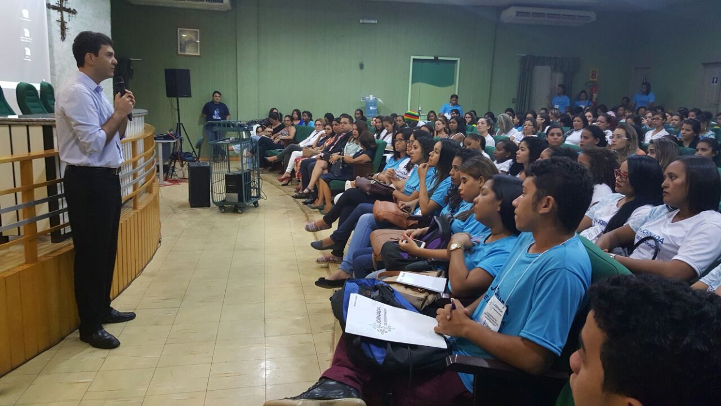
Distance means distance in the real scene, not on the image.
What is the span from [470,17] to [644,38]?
423 cm

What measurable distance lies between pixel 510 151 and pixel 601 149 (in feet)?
3.87

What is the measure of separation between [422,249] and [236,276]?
1831 millimetres

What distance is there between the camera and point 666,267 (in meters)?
1.90

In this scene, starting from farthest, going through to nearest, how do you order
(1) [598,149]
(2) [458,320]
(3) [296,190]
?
1. (3) [296,190]
2. (1) [598,149]
3. (2) [458,320]

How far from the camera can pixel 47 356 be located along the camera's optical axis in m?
2.47

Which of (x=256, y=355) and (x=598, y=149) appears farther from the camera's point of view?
(x=598, y=149)

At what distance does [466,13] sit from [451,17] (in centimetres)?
37

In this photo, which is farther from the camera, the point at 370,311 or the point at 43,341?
the point at 43,341

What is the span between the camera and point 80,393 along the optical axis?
7.09 feet

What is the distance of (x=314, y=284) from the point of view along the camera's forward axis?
11.6ft

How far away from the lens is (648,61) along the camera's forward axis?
11.8m

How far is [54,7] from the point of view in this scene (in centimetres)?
646

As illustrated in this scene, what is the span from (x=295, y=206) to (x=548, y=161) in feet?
16.1

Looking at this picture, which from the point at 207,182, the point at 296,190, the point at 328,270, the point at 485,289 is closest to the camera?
the point at 485,289

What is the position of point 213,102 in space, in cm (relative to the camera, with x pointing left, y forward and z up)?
(304, 1045, 208)

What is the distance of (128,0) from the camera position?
9.81 m

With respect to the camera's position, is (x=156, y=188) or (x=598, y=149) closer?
(x=598, y=149)

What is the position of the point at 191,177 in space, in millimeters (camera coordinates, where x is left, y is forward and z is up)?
(1961, 5859, 290)

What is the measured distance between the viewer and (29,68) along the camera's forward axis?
19.7ft

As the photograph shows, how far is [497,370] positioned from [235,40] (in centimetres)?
1041

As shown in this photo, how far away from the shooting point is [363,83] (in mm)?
11250

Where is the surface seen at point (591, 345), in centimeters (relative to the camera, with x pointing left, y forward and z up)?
(-38, 83, -24)
